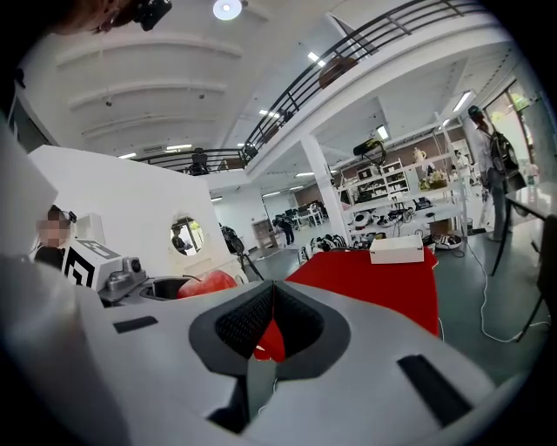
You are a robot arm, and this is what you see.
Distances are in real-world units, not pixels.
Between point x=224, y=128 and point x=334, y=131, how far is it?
4.4 m.

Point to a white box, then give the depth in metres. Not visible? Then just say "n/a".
x=398, y=248, 0.4 m

